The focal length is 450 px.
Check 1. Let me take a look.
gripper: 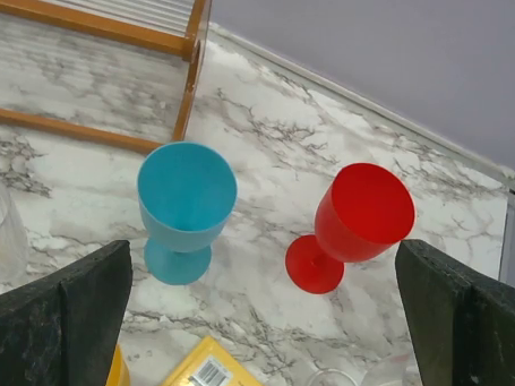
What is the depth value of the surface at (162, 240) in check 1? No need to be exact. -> 38 centimeters
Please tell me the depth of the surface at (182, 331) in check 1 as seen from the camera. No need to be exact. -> 48 centimeters
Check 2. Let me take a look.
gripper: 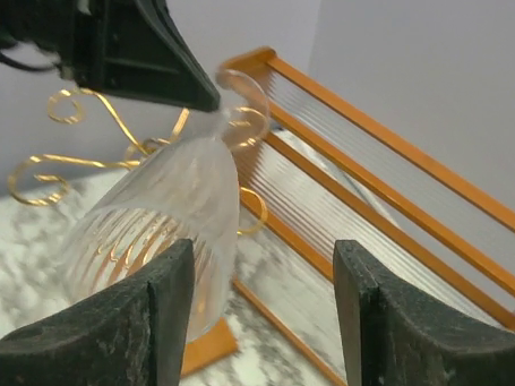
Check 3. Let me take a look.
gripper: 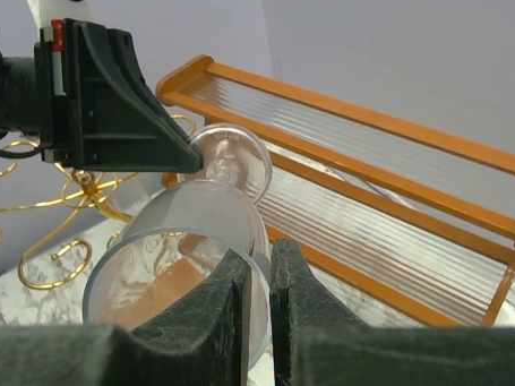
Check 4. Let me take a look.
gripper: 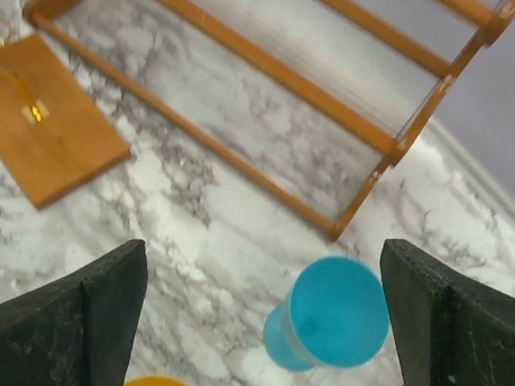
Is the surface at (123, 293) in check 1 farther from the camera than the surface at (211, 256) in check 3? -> No
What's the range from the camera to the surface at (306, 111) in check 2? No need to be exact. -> 61 centimeters
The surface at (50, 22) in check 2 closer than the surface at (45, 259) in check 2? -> Yes
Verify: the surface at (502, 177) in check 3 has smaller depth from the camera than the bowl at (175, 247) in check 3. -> No
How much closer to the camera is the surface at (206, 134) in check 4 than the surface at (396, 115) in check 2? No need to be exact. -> 21 centimeters
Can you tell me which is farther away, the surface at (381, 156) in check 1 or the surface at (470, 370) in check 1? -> The surface at (381, 156) in check 1
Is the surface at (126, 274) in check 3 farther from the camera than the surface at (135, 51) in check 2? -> No
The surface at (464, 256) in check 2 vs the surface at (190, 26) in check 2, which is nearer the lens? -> The surface at (464, 256) in check 2
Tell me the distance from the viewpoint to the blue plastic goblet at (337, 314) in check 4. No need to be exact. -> 40 centimeters
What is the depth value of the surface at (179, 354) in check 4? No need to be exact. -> 46 centimeters
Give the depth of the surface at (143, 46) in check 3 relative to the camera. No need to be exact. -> 80 centimeters
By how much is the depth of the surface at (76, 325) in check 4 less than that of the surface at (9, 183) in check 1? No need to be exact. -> 41 centimeters
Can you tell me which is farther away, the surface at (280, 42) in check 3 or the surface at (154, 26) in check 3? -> The surface at (280, 42) in check 3
